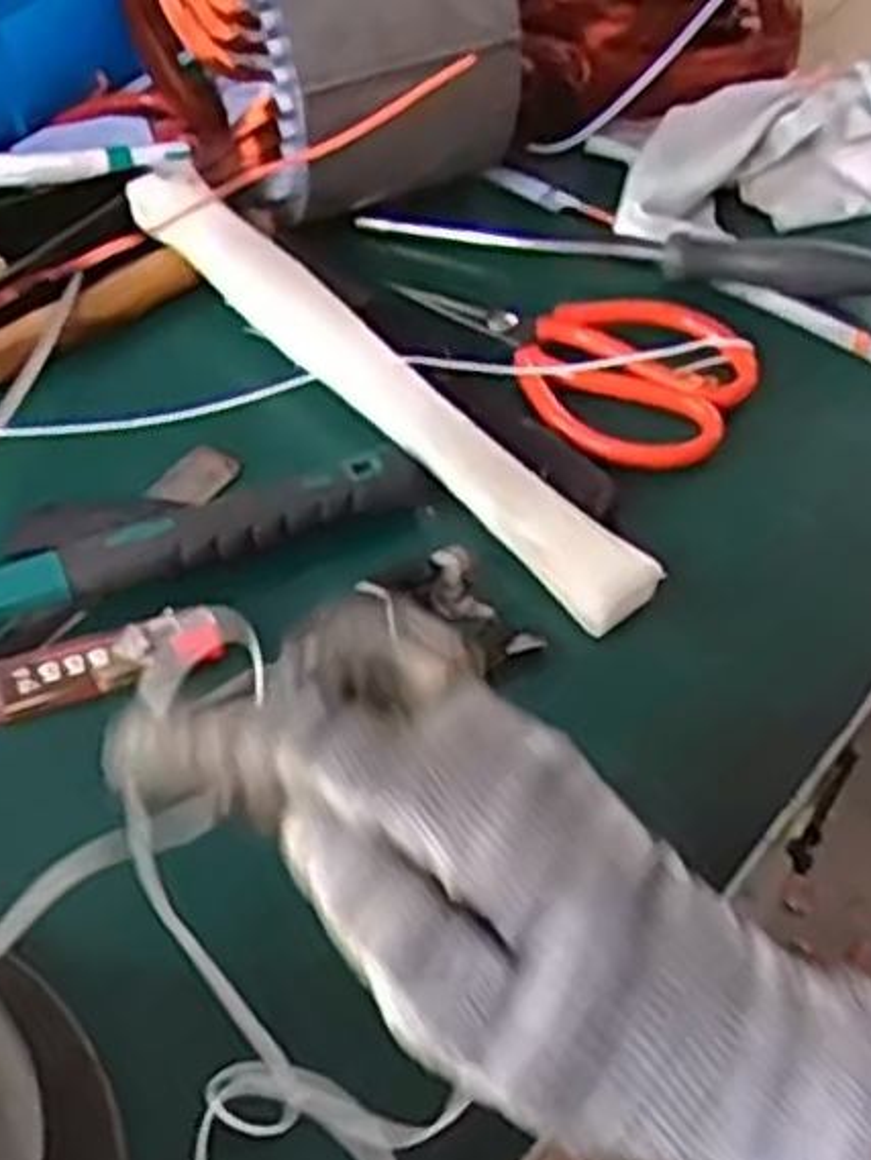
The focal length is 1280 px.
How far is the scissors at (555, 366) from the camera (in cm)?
55.8
